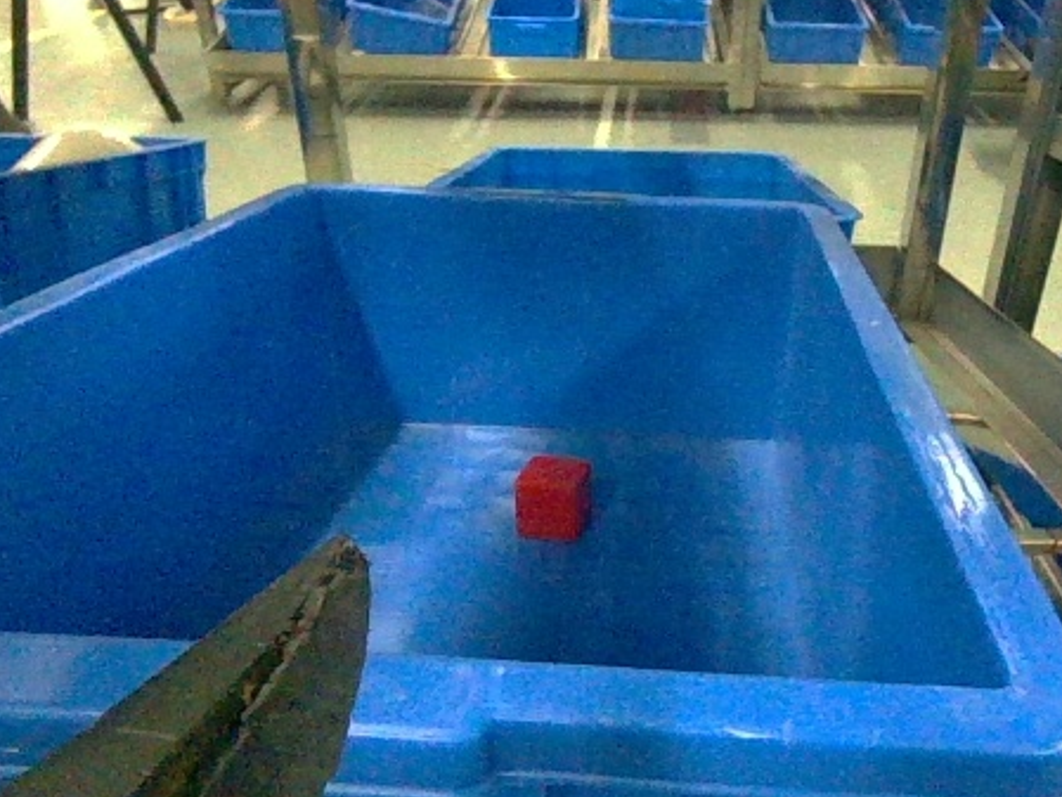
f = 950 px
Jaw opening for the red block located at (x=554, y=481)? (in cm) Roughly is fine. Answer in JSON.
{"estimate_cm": 4}

